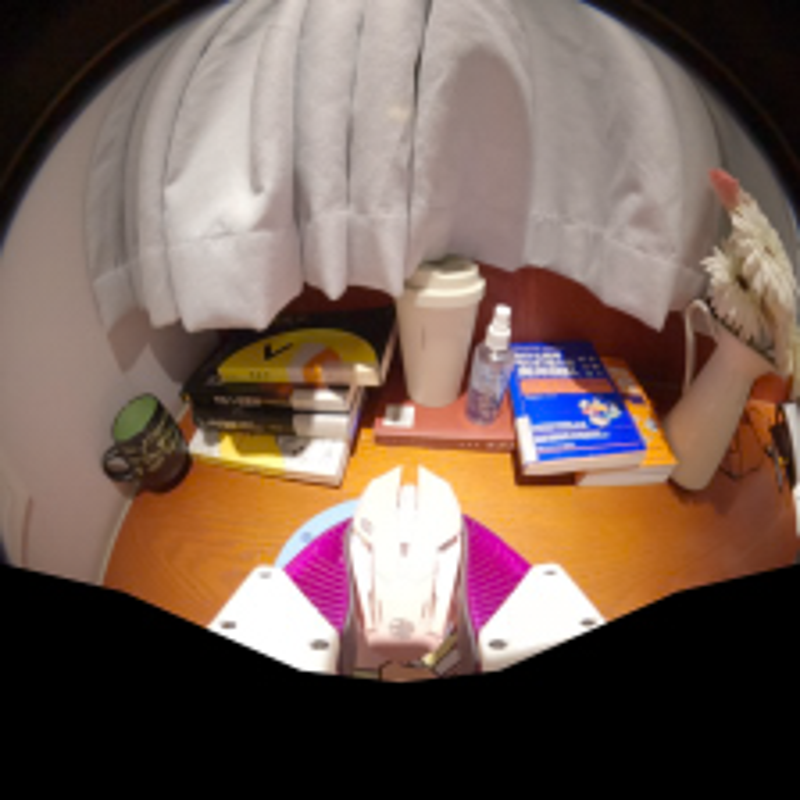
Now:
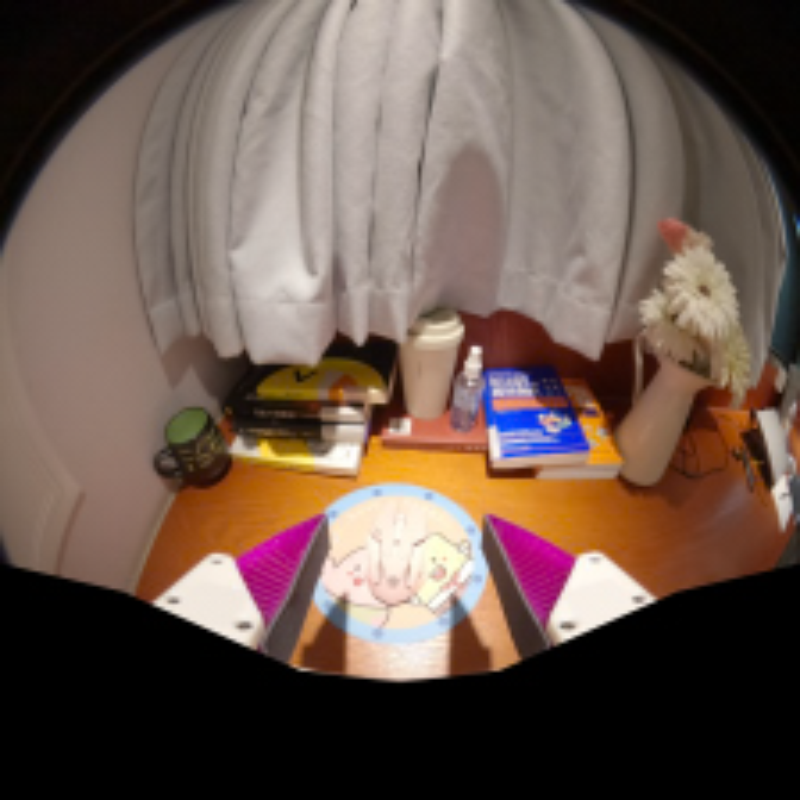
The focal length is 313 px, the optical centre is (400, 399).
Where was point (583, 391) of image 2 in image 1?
[625, 374]
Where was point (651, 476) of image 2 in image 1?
[702, 479]
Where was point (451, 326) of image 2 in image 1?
[468, 278]
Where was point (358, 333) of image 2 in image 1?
[332, 281]
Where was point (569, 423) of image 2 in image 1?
[618, 412]
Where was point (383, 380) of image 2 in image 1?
[376, 354]
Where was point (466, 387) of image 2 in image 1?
[488, 362]
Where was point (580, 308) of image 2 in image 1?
[639, 259]
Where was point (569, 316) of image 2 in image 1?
[625, 268]
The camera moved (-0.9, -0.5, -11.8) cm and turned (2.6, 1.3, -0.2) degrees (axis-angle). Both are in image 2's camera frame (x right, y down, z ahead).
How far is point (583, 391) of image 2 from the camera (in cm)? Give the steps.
Same point in image 1: (625, 374)
Lens distortion: too large to triangulate
Estimated depth ≈ 50.8 cm
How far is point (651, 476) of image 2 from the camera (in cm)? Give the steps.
Same point in image 1: (702, 479)
Lens distortion: too large to triangulate
Estimated depth ≈ 36.2 cm
